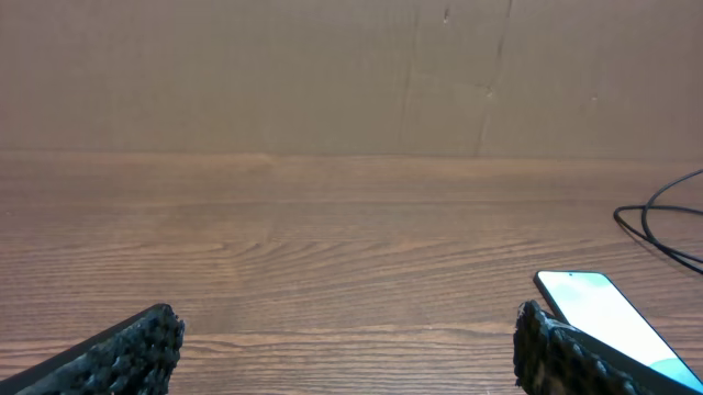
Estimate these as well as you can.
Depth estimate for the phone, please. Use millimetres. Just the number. 337
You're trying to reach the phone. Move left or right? right
